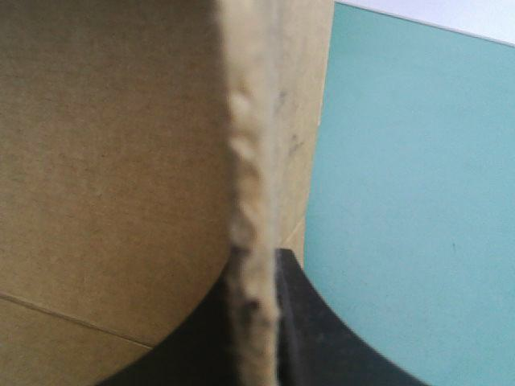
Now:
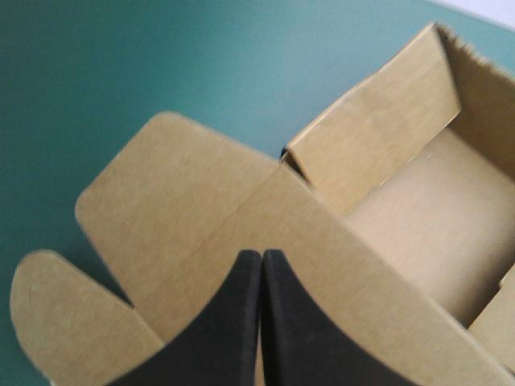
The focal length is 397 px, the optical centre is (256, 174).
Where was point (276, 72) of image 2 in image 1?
[416, 174]
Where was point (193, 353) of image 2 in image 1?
on the gripper
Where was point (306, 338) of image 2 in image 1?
on the gripper
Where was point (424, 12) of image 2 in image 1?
out of view
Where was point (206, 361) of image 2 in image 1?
on the gripper
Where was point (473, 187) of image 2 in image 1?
out of view
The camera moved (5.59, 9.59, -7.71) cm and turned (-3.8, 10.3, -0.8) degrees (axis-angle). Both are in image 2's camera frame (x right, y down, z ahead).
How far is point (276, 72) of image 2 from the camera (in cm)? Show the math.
Match in image 1: (416, 174)
Lens distortion: small
Without the rotation = (416, 174) rotated by (3.8, -10.3, 0.8) degrees = (338, 150)
Disparity in y = 150 - 72 = 78 px
Pixels from centre = 150 - 174 = -24 px
Depth = (focal length × move down - pixels from centre × move ahead) / disparity = (397 × 9.59 - (-24) × (-7.71)) / 78 = (3807.23 - 185.04) / 78 = 3622.19 / 78 = 46.4 cm
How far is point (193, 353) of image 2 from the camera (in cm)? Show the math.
Match in image 1: it moves with the camera, so can't triangulate
Depth by eye ≈ 6.8 cm
